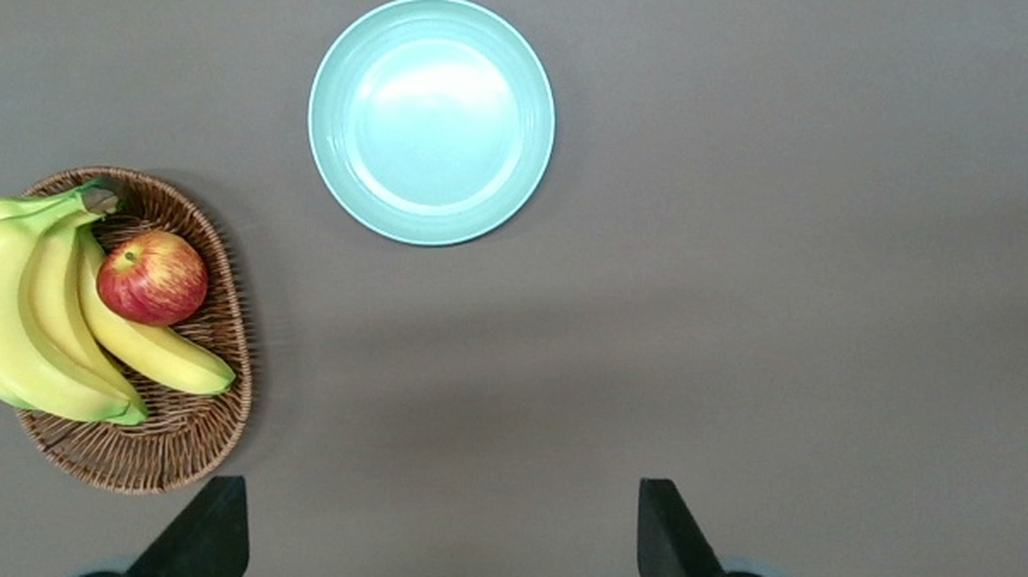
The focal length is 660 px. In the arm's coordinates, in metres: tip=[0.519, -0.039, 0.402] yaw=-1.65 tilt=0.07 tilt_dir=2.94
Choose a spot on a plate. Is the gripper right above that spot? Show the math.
Plate: pixel (431, 115)
Going straight down, the gripper lands at: (478, 243)
Error right in the picture ≈ -0.038 m
Error up in the picture ≈ 0.108 m
Picture right, in the arm's axes = (cos(yaw), sin(yaw)) = (cos(-1.65), sin(-1.65)) = (-0.079, -0.997)
Picture up, in the arm's axes = (-sin(yaw), cos(yaw)) = (0.997, -0.079)
Move = error right × picture right + error up × picture up = -0.038 × (-0.079, -0.997) + 0.108 × (0.997, -0.079) = (0.111, 0.029) m
Goal = tip + move = (0.519, -0.039) + (0.111, 0.029) = (0.630, -0.010) m
Distance to move = √(0.111² + 0.029²) = 0.115 m
Lined up (within 0.02 m)? 0.115 ≥ 0.02, so no
